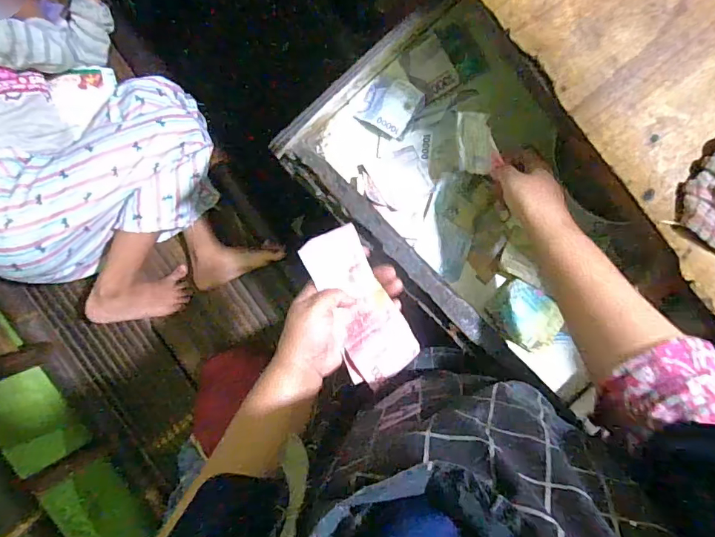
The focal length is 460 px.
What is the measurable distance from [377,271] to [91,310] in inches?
23.36

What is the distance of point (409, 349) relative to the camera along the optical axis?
466 mm

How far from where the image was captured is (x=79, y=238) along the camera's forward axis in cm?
77.1

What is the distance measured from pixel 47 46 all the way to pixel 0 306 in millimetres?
515

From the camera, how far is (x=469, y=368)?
0.511 m

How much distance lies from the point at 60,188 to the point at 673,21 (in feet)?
2.679

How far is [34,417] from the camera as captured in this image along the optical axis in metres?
0.895

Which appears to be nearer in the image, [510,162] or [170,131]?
[510,162]

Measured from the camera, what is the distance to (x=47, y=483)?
0.809m

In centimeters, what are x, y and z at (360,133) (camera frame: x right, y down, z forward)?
(0.4, -16.2, 55.5)

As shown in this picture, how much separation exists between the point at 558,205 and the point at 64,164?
28.76 inches

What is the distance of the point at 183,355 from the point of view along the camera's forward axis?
96.7 cm

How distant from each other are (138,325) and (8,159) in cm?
40.3

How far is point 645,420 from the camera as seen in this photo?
0.335m

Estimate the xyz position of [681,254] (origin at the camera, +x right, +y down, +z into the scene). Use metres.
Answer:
(0.286, -0.013, 0.407)

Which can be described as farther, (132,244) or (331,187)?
(132,244)

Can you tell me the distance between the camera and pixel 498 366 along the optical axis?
0.507m

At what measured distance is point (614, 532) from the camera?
0.218 metres

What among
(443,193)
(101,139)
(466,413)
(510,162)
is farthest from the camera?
(101,139)

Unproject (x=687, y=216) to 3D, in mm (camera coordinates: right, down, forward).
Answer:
(285, -45, 398)

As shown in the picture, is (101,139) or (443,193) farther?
(101,139)

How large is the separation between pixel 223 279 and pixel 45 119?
42.7 cm

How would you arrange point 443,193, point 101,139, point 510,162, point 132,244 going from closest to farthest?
point 510,162, point 443,193, point 101,139, point 132,244
